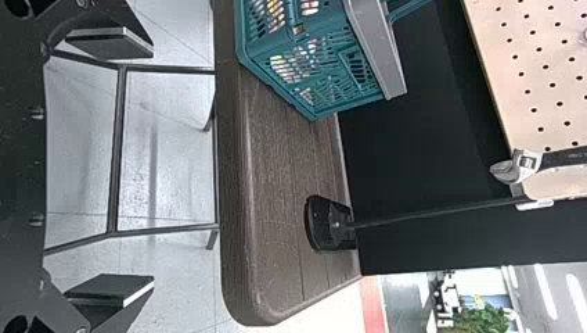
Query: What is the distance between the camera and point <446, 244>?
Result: approx. 0.482 m
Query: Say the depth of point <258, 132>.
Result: approx. 0.311 m
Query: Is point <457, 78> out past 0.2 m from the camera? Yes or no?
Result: yes
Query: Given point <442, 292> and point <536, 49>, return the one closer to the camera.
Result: point <536, 49>
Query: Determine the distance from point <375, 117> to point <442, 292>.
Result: approx. 3.993 m
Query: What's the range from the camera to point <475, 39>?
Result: approx. 0.480 m
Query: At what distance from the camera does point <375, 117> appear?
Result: approx. 0.554 m
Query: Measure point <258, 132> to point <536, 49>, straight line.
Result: approx. 0.436 m
